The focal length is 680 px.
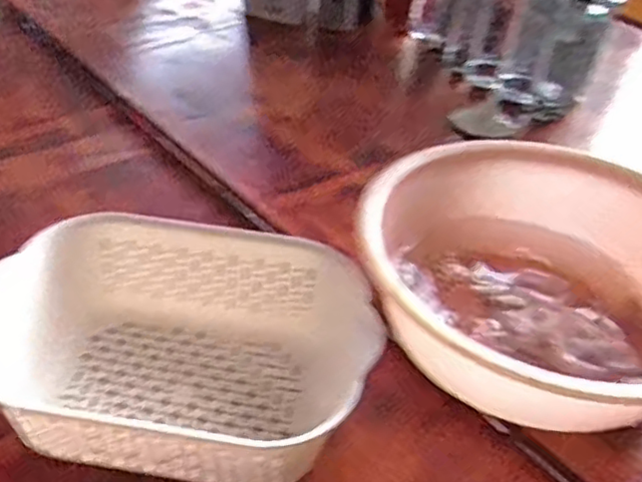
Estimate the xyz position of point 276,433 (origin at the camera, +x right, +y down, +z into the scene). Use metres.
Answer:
(-0.037, 0.159, 0.545)

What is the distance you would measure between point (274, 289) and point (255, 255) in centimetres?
3.6

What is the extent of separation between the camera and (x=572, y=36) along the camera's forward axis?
952 mm

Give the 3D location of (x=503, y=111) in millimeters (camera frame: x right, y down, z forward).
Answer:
(255, -180, 1005)

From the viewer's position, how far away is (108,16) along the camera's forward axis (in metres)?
1.172

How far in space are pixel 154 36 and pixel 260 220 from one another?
50.8cm

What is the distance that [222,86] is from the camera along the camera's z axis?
976 millimetres

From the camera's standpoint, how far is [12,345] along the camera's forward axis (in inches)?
19.67

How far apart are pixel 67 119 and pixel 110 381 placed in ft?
1.550

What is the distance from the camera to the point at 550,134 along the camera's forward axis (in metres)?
1.001

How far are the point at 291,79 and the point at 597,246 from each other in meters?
0.583

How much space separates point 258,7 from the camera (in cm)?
122.0

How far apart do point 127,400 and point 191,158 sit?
1.221ft

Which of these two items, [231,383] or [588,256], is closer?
[231,383]

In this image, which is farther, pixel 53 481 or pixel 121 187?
pixel 121 187

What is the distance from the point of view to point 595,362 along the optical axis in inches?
23.58

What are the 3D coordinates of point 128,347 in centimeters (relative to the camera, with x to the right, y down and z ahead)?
(-17.7, 9.8, 60.2)

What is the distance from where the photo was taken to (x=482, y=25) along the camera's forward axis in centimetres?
101.5

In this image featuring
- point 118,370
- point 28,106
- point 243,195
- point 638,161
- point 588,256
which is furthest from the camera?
point 638,161

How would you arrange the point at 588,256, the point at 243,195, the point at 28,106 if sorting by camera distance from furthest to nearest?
the point at 28,106
the point at 243,195
the point at 588,256

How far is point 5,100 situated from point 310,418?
0.705m

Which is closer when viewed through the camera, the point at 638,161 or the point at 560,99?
the point at 560,99

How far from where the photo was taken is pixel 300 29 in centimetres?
118.6
